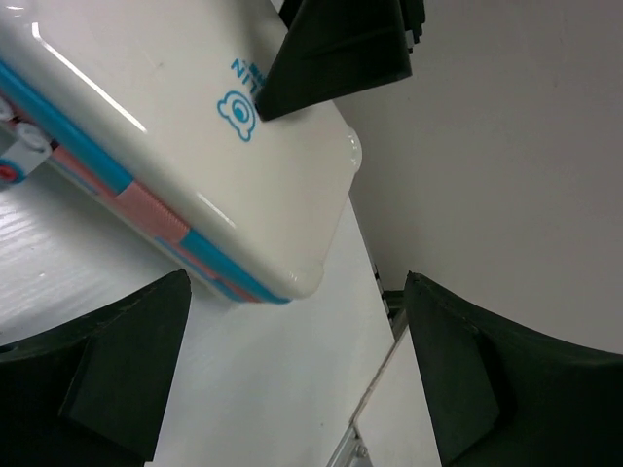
range to the blue bear logo near (235, 107) = 7 in.
